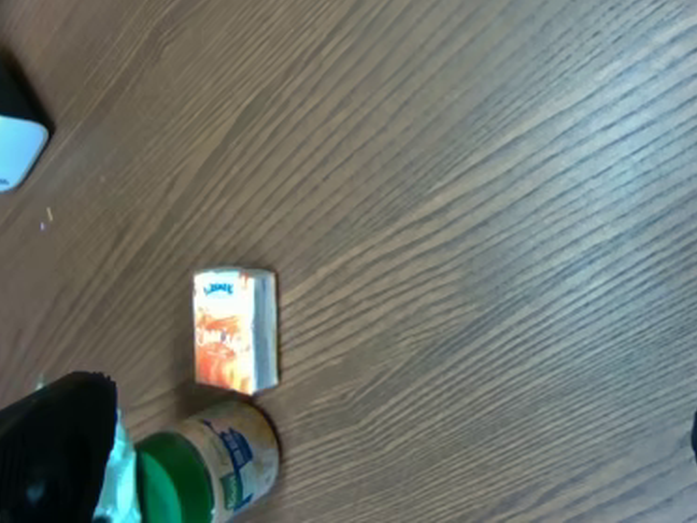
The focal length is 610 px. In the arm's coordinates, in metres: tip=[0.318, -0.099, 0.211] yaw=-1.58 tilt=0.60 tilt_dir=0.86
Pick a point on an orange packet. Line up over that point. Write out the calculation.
Orange packet: at (232, 290)
Where the gripper would land: (623, 236)
Error right in the picture: about -0.231 m
Error up in the picture: about -0.048 m
Picture right, in the arm's axes = (cos(yaw), sin(yaw)) = (cos(-1.58), sin(-1.58)) = (-0.009, -1.000)
Picture up, in the arm's axes = (-sin(yaw), cos(yaw)) = (1.000, -0.009)
Move = error right * picture right + error up * picture up = -0.231 * (-0.009, -1.000) + (-0.048) * (1.000, -0.009) = (-0.046, 0.231) m
Target = tip + move = (0.318, -0.099) + (-0.046, 0.231) = (0.272, 0.132) m
Length of the move = sqrt((-0.046)^2 + 0.231^2) = 0.236 m
Already lined up (within 0.02 m)? 0.236 >= 0.02, so no
